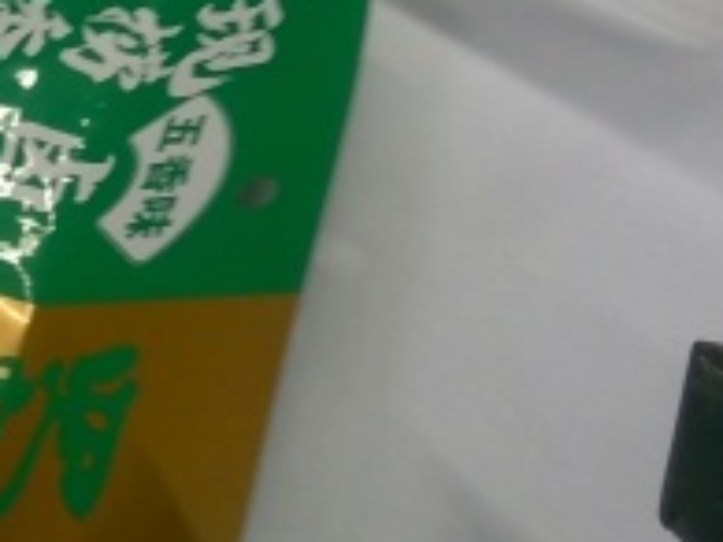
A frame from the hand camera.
Tell me by how much pixel (331, 499) is farther from the camera than pixel (713, 428).
[A] 4.5 centimetres
[B] 8.5 centimetres
Answer: A
How far away from the viewer does pixel (120, 209) sit?
[A] 14.8 centimetres
[B] 30.1 centimetres
Answer: A
Estimate the true distance between pixel (331, 499) and pixel (120, 209).
[A] 16.3 centimetres
[B] 10.3 centimetres
[C] 6.6 centimetres
Answer: C
what depth is pixel (498, 413) at
[A] 22.0 centimetres
[B] 14.5 centimetres
Answer: B
Pixel (387, 347) is how far from the camera?
[A] 29.2 centimetres
[B] 15.1 centimetres
Answer: B
What's the distance to pixel (632, 172) from the camera position?
[A] 36.5 centimetres
[B] 25.7 centimetres
[C] 18.0 centimetres
[D] 52.0 centimetres
Answer: C
How far does pixel (331, 473) lie from the point of view of this shot?
[A] 13.6 centimetres
[B] 25.0 centimetres
Answer: A
Tell me how far it is between pixel (387, 347) and pixel (498, 413). Give it in cm.
Answer: 2.3 centimetres
